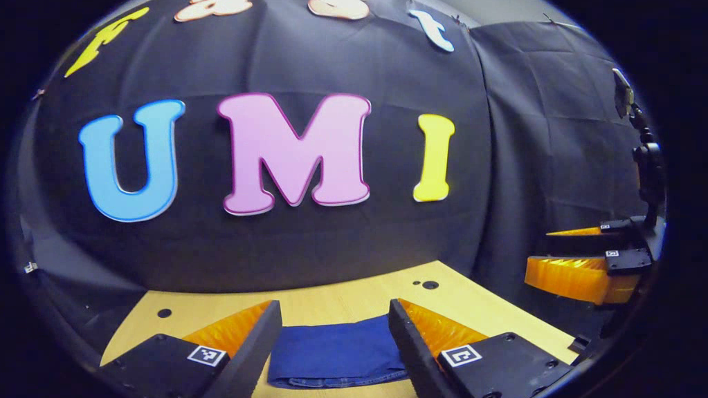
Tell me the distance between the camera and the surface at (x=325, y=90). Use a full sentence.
The distance from the camera to the surface at (x=325, y=90) comes out to 44.8 centimeters.
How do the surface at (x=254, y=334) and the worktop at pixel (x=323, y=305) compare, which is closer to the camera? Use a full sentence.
In the comparison between the surface at (x=254, y=334) and the worktop at pixel (x=323, y=305), the closer to the camera is the surface at (x=254, y=334).
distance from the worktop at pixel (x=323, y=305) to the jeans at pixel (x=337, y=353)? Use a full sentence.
The distance from the worktop at pixel (x=323, y=305) to the jeans at pixel (x=337, y=353) is 18.2 centimeters.
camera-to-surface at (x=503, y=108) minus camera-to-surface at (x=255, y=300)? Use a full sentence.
With the surface at (x=255, y=300) set to zero depth, the surface at (x=503, y=108) sits at 17.4 centimeters.
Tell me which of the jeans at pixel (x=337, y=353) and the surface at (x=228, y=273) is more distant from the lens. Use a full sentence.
Seen from the camera, of the jeans at pixel (x=337, y=353) and the surface at (x=228, y=273) the further one is the surface at (x=228, y=273).
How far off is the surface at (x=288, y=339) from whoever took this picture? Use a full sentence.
The distance from the camera to the surface at (x=288, y=339) comes out to 34.7 centimeters.
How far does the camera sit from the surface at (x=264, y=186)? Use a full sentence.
Measured from the camera, the surface at (x=264, y=186) is 44.9 centimeters away.
